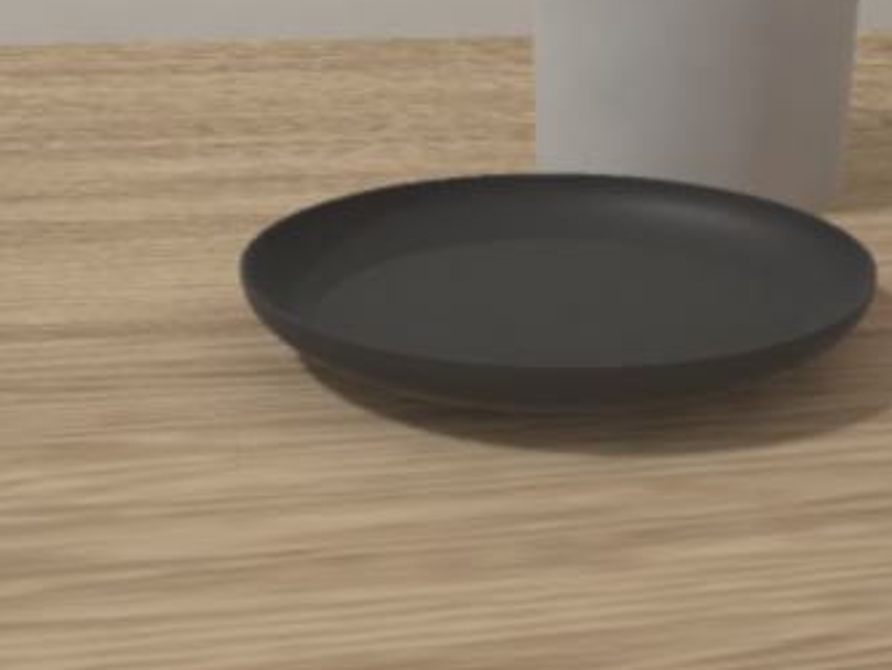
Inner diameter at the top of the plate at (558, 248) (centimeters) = 13.5 centimeters
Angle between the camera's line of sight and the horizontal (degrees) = 21 degrees
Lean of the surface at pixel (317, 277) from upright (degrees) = 62 degrees
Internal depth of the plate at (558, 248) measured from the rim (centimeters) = 1.5 centimeters
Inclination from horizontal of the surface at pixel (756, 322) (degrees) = 0 degrees
